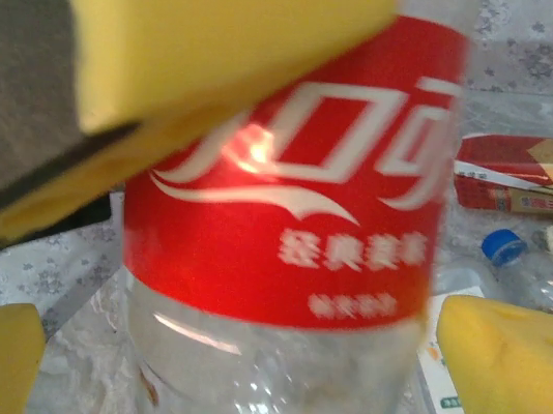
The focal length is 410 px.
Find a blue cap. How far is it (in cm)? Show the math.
Location: (504, 247)
Edges: (487, 257), (517, 235)
Span in the image = √((517 − 487)² + (257 − 235)²) = 37 px
Actual span ≈ 3.0 cm
Distance from the camera = focal length × actual span ÷ span in the image = 410 × 3.0 ÷ 37 = 33.2 cm
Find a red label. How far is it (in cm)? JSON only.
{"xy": [300, 227], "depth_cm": 5.2}
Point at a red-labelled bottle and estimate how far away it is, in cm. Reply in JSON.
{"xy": [286, 248], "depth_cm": 5.3}
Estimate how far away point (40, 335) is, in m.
0.094
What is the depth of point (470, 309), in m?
0.082
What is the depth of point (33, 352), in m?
0.091
